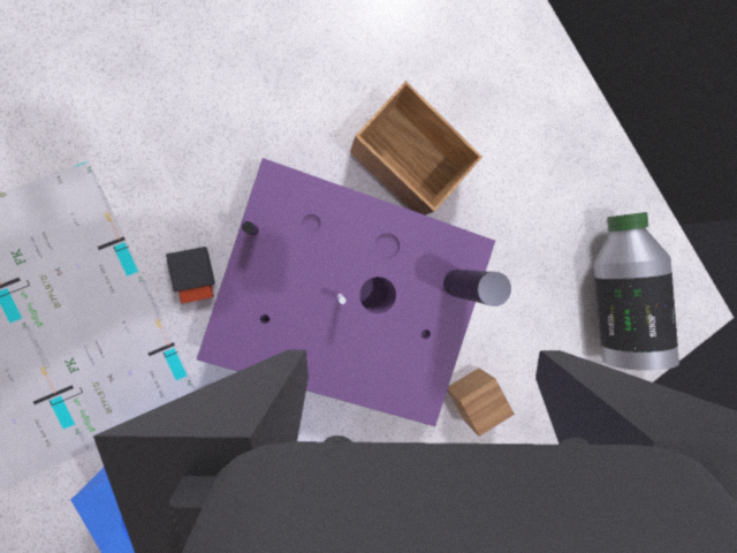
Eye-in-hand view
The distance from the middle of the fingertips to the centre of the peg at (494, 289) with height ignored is 82 mm.
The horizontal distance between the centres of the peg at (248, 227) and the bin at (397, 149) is 139 mm.
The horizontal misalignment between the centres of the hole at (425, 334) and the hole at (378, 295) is 48 mm.
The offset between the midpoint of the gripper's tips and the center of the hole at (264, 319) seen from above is 67 mm.
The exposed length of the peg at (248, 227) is 25 mm.
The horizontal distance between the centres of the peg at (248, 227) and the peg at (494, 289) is 159 mm.
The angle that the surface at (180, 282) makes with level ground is 2°.
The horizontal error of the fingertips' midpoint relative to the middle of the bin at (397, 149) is 125 mm.
